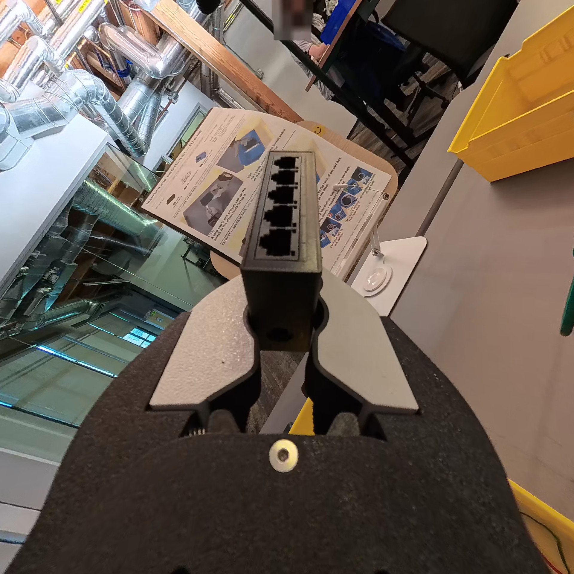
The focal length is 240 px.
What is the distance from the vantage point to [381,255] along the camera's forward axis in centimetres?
57.4

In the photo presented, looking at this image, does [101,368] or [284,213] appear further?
[101,368]

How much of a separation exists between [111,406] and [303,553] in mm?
54

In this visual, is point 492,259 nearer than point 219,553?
No

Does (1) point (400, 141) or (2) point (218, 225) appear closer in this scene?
(2) point (218, 225)

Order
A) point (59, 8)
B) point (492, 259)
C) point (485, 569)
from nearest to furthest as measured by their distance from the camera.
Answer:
point (485, 569), point (492, 259), point (59, 8)

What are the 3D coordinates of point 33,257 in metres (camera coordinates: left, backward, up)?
(2.869, -2.724, 0.330)

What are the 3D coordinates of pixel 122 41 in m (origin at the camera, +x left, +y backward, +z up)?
(1.632, -2.384, 2.429)

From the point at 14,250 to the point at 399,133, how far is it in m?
3.681

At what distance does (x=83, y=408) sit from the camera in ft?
11.784

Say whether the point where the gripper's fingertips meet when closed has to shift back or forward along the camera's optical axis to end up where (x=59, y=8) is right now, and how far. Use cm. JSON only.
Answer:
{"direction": "forward", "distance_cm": 178.7}

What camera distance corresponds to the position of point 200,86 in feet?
12.514

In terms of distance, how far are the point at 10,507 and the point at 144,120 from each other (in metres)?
4.111

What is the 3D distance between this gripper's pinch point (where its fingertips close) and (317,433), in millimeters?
310

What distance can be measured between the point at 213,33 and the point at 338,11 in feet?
7.310

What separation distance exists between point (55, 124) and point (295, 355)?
282.0cm

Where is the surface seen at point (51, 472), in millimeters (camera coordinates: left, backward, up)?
(2128, -2174, -1672)

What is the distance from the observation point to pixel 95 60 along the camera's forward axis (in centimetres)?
282.4

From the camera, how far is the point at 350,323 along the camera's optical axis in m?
0.090

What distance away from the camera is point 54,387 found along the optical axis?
365.7cm

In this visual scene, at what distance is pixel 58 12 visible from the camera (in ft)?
6.341

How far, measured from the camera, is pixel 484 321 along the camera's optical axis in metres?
0.317

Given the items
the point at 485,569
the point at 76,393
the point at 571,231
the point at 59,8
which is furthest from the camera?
the point at 76,393

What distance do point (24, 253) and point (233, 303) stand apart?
3.090 m

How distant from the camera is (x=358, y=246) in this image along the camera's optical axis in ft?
1.345

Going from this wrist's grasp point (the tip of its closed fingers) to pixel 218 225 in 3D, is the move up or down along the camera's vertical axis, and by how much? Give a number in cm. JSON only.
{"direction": "up", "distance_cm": 10.4}

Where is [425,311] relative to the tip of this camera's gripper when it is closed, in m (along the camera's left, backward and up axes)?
(-0.232, -0.257, -0.048)
